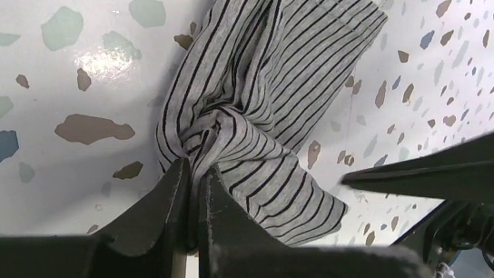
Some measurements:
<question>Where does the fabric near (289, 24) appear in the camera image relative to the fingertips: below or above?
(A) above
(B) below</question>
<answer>A</answer>
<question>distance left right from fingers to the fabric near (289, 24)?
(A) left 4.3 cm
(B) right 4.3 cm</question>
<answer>B</answer>
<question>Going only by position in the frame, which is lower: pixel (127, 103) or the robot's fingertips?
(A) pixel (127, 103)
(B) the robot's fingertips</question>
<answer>B</answer>
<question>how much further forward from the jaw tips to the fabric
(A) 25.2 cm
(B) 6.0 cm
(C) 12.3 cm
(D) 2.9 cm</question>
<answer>B</answer>
